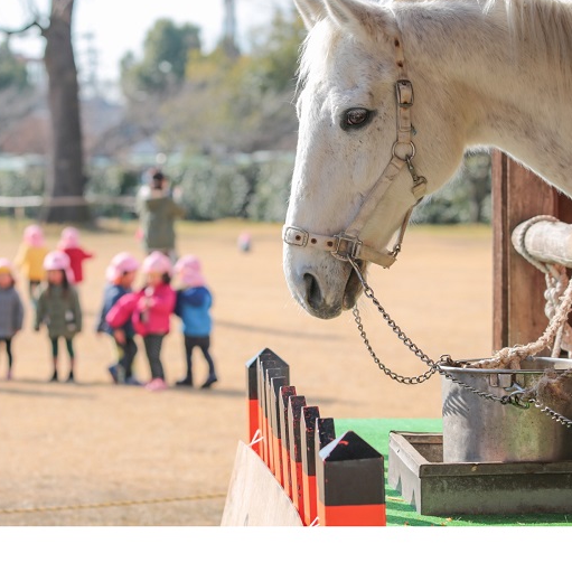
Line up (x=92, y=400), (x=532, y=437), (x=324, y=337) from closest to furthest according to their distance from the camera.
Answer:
(x=532, y=437) < (x=92, y=400) < (x=324, y=337)

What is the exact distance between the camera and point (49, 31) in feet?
96.9

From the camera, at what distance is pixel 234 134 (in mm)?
41845

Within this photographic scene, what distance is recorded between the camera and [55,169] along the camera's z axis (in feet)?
103

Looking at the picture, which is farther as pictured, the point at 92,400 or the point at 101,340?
the point at 101,340

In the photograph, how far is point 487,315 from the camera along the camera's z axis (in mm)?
14317

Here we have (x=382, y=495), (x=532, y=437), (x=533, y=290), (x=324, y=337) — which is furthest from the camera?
(x=324, y=337)

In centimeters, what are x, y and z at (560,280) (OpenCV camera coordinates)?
(105, -2, 406)

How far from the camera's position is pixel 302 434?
9.82ft

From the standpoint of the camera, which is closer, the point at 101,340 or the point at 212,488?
the point at 212,488

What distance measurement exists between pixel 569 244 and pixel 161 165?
3203cm

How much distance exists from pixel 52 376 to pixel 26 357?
5.51 feet

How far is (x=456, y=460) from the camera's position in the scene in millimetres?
3426

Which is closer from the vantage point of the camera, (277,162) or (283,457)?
(283,457)

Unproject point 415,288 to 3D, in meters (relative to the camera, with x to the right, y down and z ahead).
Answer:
(2.13, 0.03, 17.36)

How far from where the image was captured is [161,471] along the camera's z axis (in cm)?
727

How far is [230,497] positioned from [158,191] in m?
10.1

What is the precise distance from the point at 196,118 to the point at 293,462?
40.2m

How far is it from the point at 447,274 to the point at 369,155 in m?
16.5

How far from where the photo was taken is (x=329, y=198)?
9.31ft

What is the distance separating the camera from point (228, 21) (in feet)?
165

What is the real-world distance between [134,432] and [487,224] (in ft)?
66.9

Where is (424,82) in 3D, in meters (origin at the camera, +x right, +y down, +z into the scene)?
(0.37, -0.55, 2.82)
